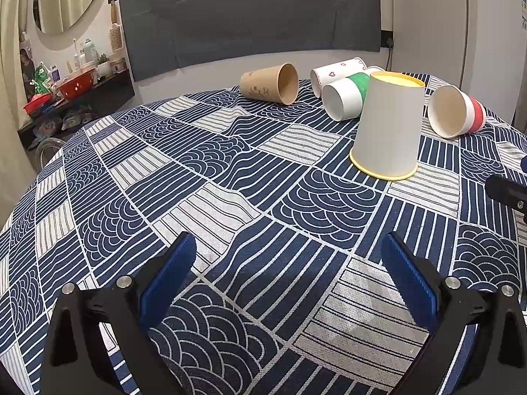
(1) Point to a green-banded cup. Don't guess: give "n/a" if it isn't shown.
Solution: (x=346, y=98)
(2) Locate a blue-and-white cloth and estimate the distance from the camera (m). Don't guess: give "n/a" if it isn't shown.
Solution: (x=214, y=165), 0.240m
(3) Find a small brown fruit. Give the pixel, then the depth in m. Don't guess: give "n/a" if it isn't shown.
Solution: n/a
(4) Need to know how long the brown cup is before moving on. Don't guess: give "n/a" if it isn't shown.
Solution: Around 0.103m.
